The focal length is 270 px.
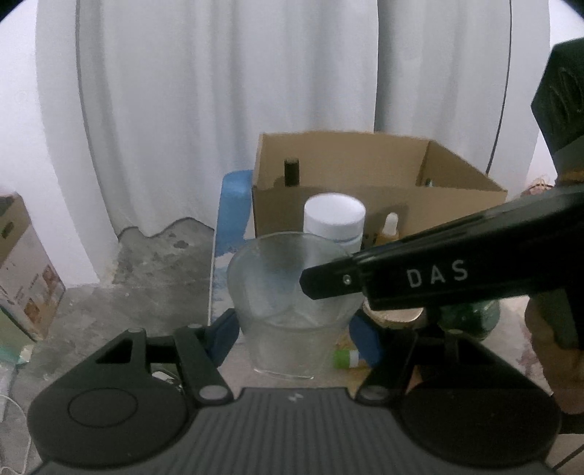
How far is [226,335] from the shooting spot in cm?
10.7

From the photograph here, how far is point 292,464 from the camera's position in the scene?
1.59 inches

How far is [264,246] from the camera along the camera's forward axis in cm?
13.4

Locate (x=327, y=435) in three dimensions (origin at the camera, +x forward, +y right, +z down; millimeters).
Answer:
(47, 8, 40)

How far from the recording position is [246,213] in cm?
45.0

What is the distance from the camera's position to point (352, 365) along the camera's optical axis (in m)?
0.223

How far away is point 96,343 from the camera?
758 mm

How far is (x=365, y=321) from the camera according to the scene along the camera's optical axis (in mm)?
109

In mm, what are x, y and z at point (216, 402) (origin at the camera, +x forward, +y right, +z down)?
(55, -18, 37)

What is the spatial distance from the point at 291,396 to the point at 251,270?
8.1 cm

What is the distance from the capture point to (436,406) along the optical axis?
4.9 cm

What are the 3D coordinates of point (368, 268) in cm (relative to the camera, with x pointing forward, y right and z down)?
(9.6, 2.8, 0.8)

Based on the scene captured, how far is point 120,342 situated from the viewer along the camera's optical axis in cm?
7.6

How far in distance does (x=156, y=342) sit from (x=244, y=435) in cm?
5.3

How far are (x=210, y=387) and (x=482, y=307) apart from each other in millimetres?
244

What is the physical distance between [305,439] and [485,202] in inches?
13.59

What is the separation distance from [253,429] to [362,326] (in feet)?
0.240

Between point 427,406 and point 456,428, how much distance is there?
10mm
